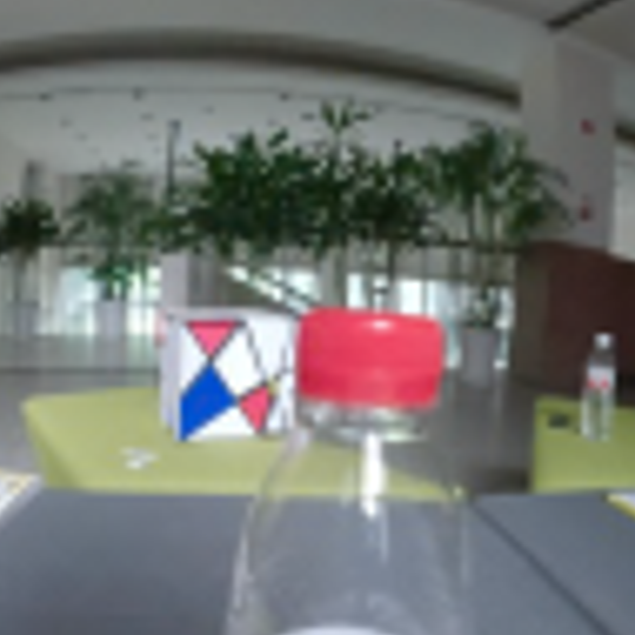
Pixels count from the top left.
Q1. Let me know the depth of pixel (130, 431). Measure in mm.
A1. 1013 millimetres.

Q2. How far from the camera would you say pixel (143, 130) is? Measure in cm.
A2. 738.6 centimetres.

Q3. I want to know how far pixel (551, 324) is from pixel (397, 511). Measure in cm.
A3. 480.9 centimetres.

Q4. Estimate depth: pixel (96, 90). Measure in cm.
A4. 608.0 centimetres.

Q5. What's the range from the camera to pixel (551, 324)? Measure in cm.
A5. 454.1 centimetres.

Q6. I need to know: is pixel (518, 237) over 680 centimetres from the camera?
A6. No.

